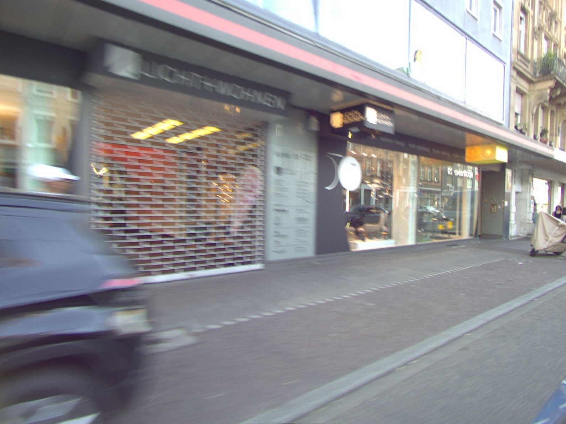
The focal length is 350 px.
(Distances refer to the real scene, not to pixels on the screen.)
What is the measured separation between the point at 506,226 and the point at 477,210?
1615 mm

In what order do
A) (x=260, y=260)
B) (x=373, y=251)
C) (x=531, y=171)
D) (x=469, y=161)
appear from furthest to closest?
1. (x=531, y=171)
2. (x=469, y=161)
3. (x=373, y=251)
4. (x=260, y=260)

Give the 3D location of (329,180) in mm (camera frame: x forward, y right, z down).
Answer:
(8496, 1143, -728)

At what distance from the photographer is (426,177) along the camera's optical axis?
1878 cm

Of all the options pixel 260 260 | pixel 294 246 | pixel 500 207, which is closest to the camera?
pixel 260 260

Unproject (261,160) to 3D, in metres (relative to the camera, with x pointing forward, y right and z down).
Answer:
(7.28, -0.43, -1.02)

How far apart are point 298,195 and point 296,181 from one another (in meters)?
0.30

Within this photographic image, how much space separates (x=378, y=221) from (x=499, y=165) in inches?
268

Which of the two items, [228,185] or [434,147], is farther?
[434,147]

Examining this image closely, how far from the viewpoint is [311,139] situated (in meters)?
8.08

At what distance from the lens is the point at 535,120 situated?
17838mm

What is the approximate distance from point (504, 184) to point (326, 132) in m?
11.5

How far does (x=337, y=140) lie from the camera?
856 cm

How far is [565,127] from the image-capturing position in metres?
22.7

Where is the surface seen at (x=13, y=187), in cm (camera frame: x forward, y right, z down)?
(203, -153, -13)

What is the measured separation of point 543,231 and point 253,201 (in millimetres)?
9218

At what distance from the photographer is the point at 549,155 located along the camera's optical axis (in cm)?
1462

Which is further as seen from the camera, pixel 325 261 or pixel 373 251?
pixel 373 251

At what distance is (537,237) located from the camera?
1075 centimetres

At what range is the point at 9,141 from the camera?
36.2 feet

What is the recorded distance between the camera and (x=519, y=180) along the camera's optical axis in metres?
17.4

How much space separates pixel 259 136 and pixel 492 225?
13.5 m

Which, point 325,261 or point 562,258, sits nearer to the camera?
point 325,261
